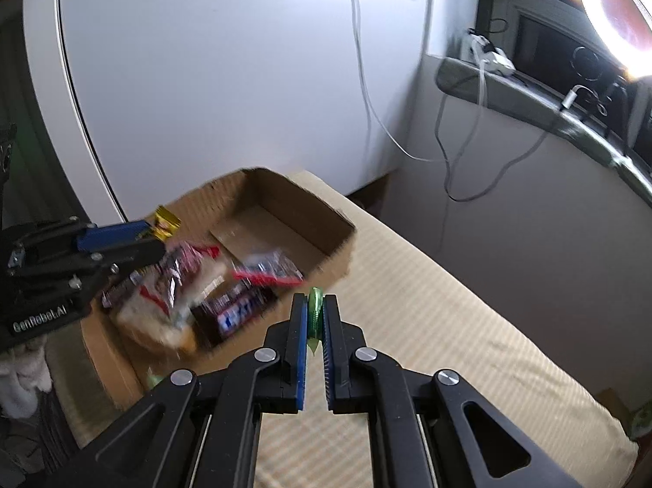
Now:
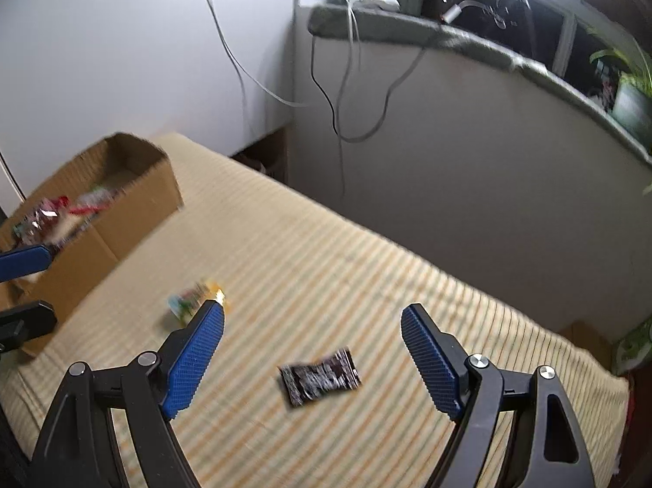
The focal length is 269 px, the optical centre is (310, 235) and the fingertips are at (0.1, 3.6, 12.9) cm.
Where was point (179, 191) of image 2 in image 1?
[349, 259]
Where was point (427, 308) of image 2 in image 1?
[538, 386]
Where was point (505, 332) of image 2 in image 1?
[578, 404]
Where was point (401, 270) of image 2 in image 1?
[526, 356]
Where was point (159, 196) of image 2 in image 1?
[338, 267]
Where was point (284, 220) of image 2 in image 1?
[448, 305]
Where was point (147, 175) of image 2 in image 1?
[340, 250]
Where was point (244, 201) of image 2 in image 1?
[408, 277]
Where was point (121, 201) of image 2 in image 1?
[317, 277]
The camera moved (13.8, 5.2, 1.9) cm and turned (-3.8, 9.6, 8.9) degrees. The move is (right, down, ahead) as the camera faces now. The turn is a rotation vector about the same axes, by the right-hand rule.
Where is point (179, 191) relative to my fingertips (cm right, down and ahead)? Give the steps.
Match in image 1: (349, 259)
Lens distortion: too large to triangulate
Estimated depth ≈ 26.4 cm
Right of the camera ≈ -14.3 cm
Down from the camera ≈ -4.7 cm
Offset = (right, down, depth) - fingertips = (-14.3, -4.7, 26.4) - (0.1, 3.6, 12.9) = (-14.4, -8.3, 13.5) cm
Between the fingers? no
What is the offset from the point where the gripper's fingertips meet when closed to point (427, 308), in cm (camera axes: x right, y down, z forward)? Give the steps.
Match in image 1: (538, 386)
Lens distortion: too large to triangulate
Estimated depth ≈ 20.2 cm
Right of the camera ≈ 9.7 cm
Down from the camera ≈ 6.1 cm
Offset = (right, down, depth) - fingertips = (9.7, 6.1, 20.2) - (0.1, 3.6, 12.9) = (9.6, 2.5, 7.3) cm
Between the fingers? no
